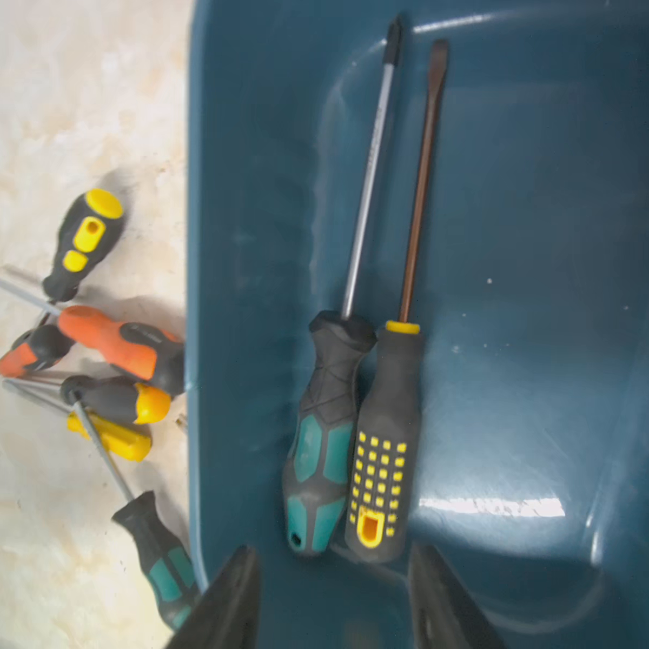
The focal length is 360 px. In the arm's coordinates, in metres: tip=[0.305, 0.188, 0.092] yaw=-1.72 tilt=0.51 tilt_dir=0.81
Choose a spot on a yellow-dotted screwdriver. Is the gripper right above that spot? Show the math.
Yellow-dotted screwdriver: at (381, 449)
Spot straight below the gripper: (394, 460)
Error right in the image ≈ -0.006 m
Error up in the image ≈ 0.003 m
Image right, in the arm's axes = (cos(yaw), sin(yaw)) = (cos(-1.72), sin(-1.72)) = (-0.149, -0.989)
Image up, in the arm's axes = (-sin(yaw), cos(yaw)) = (0.989, -0.149)
Move = error right × image right + error up × image up = -0.006 × (-0.149, -0.989) + 0.003 × (0.989, -0.149) = (0.004, 0.005) m
New position = tip + move = (0.305, 0.188) + (0.004, 0.005) = (0.309, 0.193) m
Length of the move = √(0.004² + 0.005²) = 0.006 m
Lined up (within 0.02 m)? 0.006 < 0.02, so yes
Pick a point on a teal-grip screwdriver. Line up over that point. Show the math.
Teal-grip screwdriver: at (322, 449)
Spot straight below the gripper: (394, 460)
Error right in the image ≈ -0.029 m
Error up in the image ≈ 0.000 m
Image right, in the arm's axes = (cos(yaw), sin(yaw)) = (cos(-1.72), sin(-1.72)) = (-0.149, -0.989)
Image up, in the arm's axes = (-sin(yaw), cos(yaw)) = (0.989, -0.149)
Move = error right × image right + error up × image up = -0.029 × (-0.149, -0.989) + 0.000 × (0.989, -0.149) = (0.004, 0.029) m
New position = tip + move = (0.305, 0.188) + (0.004, 0.029) = (0.309, 0.217) m
Length of the move = √(0.004² + 0.029²) = 0.029 m
Already lined up (within 0.02 m)? 0.029 ≥ 0.02, so no
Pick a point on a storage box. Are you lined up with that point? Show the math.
Storage box: at (555, 338)
Spot straight below the gripper: (394, 460)
Error right in the image ≈ 0.052 m
Error up in the image ≈ 0.045 m
Image right, in the arm's axes = (cos(yaw), sin(yaw)) = (cos(-1.72), sin(-1.72)) = (-0.149, -0.989)
Image up, in the arm's axes = (-sin(yaw), cos(yaw)) = (0.989, -0.149)
Move = error right × image right + error up × image up = 0.052 × (-0.149, -0.989) + 0.045 × (0.989, -0.149) = (0.037, -0.058) m
New position = tip + move = (0.305, 0.188) + (0.037, -0.058) = (0.342, 0.130) m
Length of the move = √(0.037² + (-0.058)²) = 0.069 m
Lined up (within 0.02 m)? 0.069 ≥ 0.02, so no
